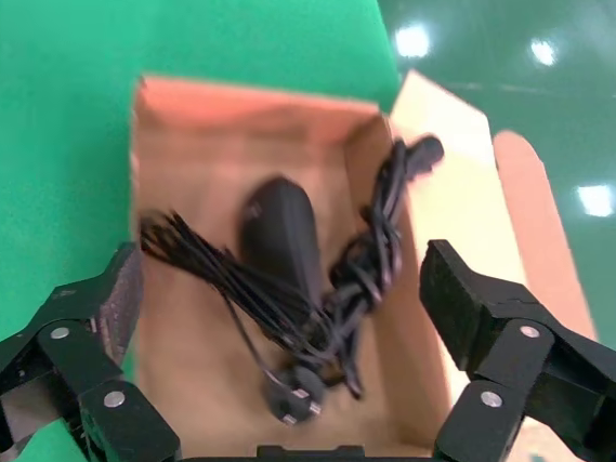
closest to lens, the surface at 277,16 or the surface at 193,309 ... surface at 193,309
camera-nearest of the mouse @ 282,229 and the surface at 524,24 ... mouse @ 282,229
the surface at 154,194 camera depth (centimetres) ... 31
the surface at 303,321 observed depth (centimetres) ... 29
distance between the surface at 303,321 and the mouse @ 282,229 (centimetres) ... 6
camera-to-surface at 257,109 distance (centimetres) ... 33
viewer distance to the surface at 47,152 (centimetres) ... 29
